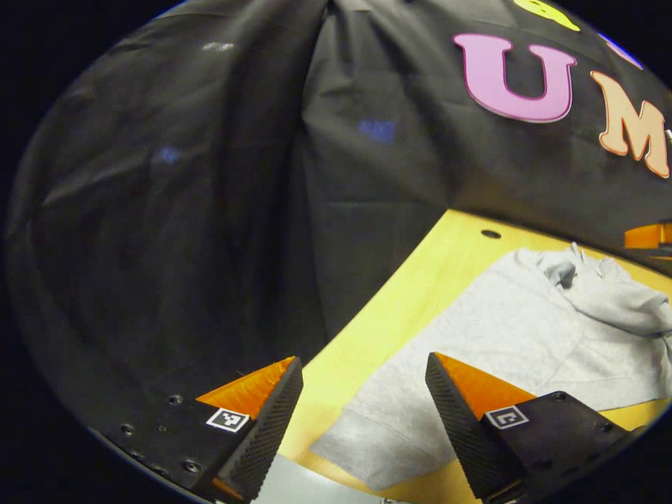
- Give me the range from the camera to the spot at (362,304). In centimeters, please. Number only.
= 85.8
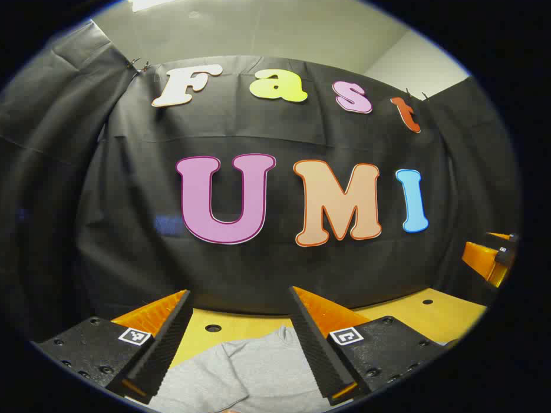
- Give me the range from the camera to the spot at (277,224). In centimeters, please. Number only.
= 58.2
